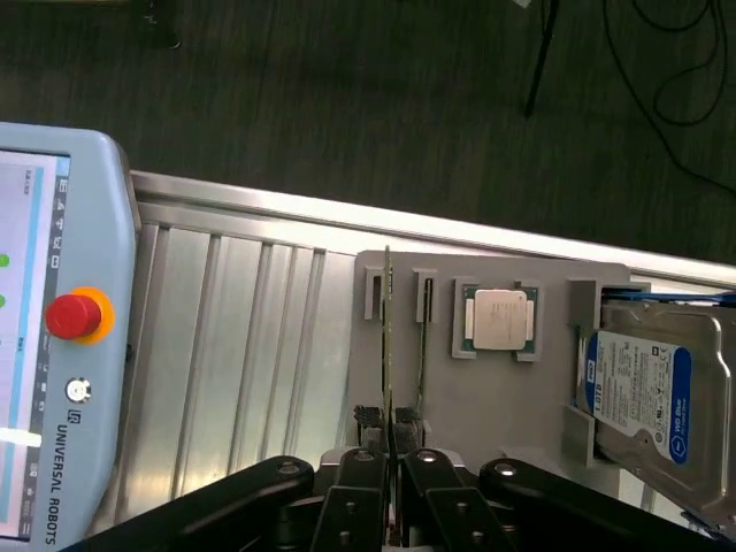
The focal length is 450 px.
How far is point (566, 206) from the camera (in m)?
1.190
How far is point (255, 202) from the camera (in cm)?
34.0
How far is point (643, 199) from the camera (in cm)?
119.7
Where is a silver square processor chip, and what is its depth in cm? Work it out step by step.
Location: (499, 321)
Opposite edges: (500, 290), (500, 350)
Size in pixels = 350 - 290 = 60 px
Real size: about 4.2 cm
Distance from the camera = focal length * real size / size in pixels = 450 * 4.2 / 60 = 31.5 cm
